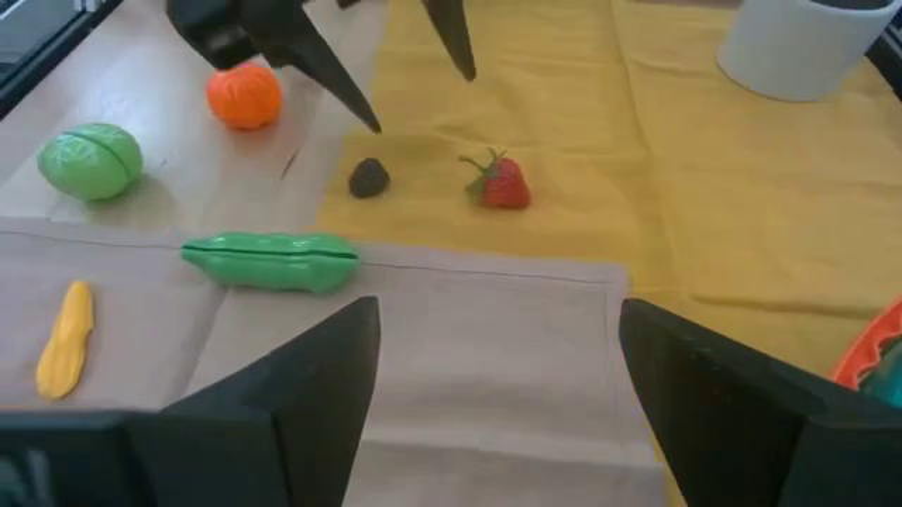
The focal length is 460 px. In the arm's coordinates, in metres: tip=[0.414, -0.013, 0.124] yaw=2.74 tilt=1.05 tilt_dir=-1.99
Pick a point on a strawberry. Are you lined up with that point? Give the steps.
Strawberry: at (501, 182)
Spot straight below the gripper: (459, 471)
Error right in the image: about 0.027 m
Error up in the image: about 0.160 m
Image right, in the arm's axes = (cos(yaw), sin(yaw)) = (cos(2.74), sin(2.74)) = (-0.920, 0.391)
Image up, in the arm's axes = (-sin(yaw), cos(yaw)) = (-0.391, -0.920)
Move = error right * image right + error up * image up = 0.027 * (-0.920, 0.391) + 0.160 * (-0.391, -0.920) = (-0.087, -0.137) m
New position = tip + move = (0.414, -0.013) + (-0.087, -0.137) = (0.327, -0.150) m
Length of the move = sqrt((-0.087)^2 + (-0.137)^2) = 0.162 m
Lined up (within 0.02 m)? 0.162 >= 0.02, so no
